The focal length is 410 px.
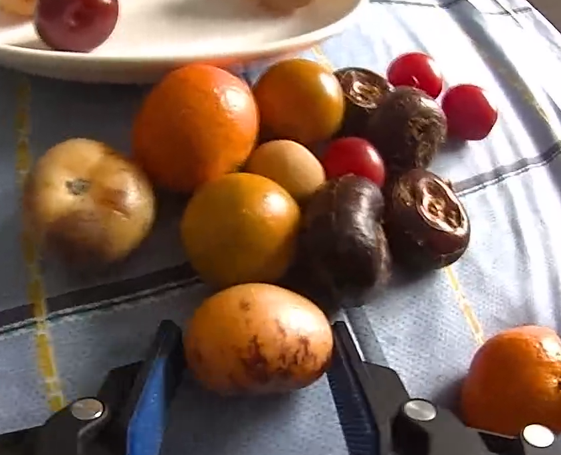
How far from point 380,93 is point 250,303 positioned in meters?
0.123

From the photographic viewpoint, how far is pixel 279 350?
3.76 inches

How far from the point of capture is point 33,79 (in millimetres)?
162

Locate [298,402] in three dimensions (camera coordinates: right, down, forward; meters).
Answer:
(0.007, 0.057, 0.124)

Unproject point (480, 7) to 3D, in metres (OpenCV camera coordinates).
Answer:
(0.208, -0.223, 0.337)

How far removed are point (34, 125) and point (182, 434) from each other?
0.451ft

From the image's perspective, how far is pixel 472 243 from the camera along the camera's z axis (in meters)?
0.177

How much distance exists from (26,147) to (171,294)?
0.089 m

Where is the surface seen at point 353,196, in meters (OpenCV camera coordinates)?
(0.023, -0.010, 0.124)

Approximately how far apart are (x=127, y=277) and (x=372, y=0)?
0.884 feet

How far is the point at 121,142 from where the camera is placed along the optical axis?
15.6 centimetres

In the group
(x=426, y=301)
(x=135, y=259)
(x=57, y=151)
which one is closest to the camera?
(x=57, y=151)

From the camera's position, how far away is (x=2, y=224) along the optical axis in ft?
0.414

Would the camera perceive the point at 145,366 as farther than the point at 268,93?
No

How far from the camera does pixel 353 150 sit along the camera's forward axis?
5.97 inches

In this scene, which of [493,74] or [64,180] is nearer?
[64,180]

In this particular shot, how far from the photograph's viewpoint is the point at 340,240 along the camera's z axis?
0.116 m

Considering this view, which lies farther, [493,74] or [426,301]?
[493,74]

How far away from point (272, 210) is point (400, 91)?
86 mm

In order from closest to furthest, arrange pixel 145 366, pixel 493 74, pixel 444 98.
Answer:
pixel 145 366
pixel 444 98
pixel 493 74

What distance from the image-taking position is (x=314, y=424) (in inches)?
4.80

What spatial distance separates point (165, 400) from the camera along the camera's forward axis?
9.4cm
